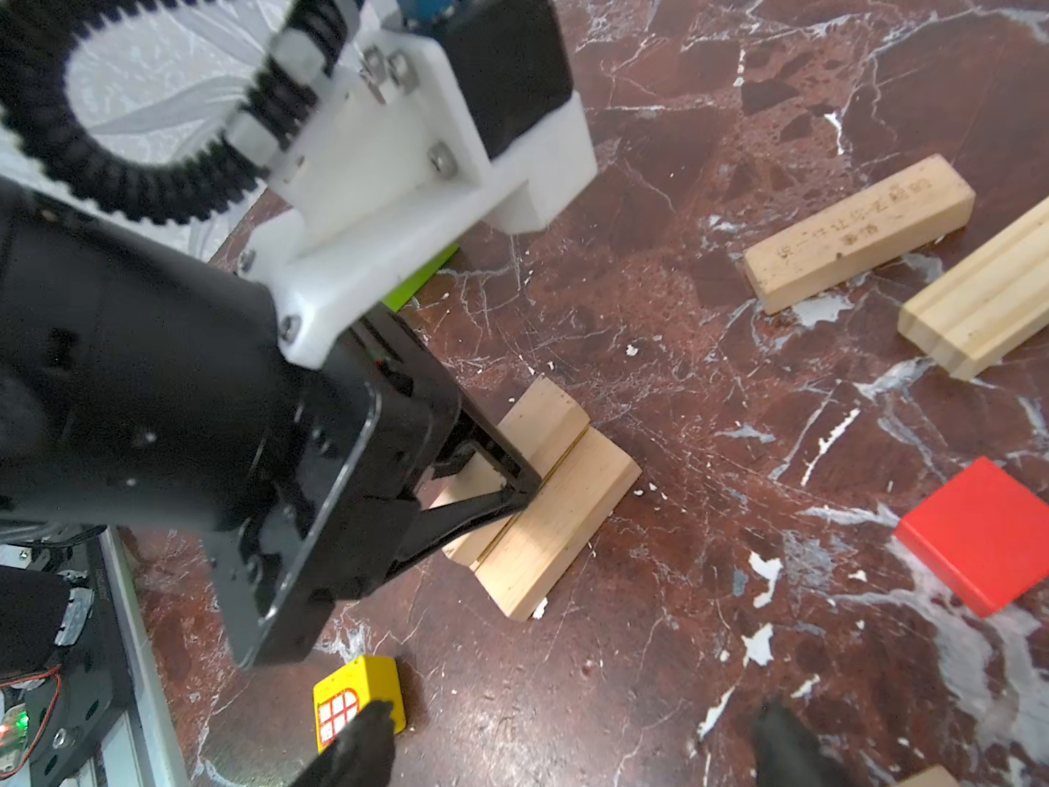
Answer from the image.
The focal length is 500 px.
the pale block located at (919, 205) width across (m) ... 0.03
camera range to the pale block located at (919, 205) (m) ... 0.18
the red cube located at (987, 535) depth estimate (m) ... 0.14
